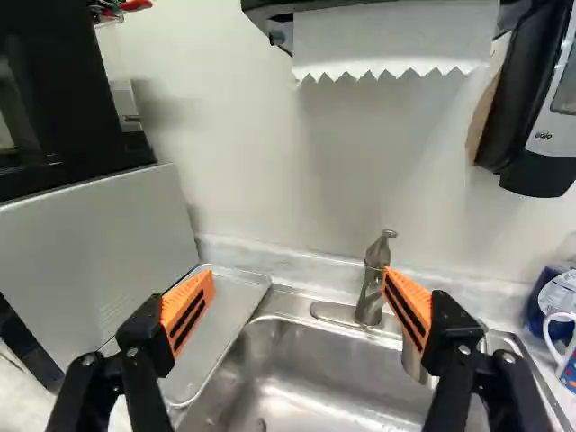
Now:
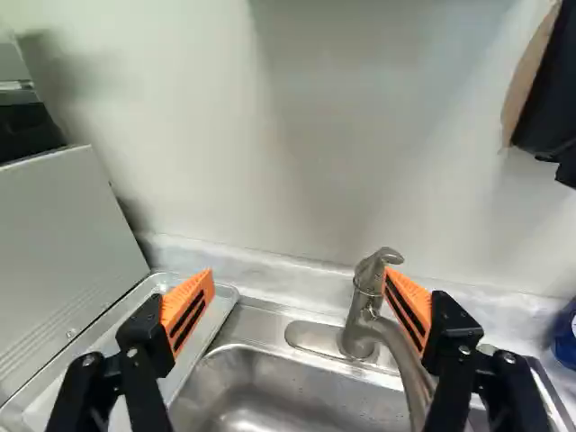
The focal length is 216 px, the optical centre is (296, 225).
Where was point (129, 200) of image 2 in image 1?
[187, 205]
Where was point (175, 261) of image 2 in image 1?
[221, 254]
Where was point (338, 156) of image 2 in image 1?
[353, 172]
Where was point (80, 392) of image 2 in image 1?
on the gripper
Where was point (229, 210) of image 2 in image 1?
[267, 212]
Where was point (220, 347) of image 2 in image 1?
[259, 318]
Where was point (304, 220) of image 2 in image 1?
[326, 221]
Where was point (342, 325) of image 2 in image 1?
[355, 304]
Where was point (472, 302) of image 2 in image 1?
[458, 286]
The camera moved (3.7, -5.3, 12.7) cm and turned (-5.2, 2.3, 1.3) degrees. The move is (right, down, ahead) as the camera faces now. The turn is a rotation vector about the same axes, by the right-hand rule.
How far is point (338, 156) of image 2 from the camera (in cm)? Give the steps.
In image 1: (353, 172)
Lens distortion: small
Corrected for the turn = (353, 172) rotated by (5.2, -2.3, -1.3) degrees = (344, 150)
Shift in x = 344 - 338 = 6 px, too small to triangulate
Estimated depth ~ 33.5 cm
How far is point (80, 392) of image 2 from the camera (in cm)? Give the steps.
In image 1: it moves with the camera, so can't triangulate
Estimated depth ~ 8.6 cm
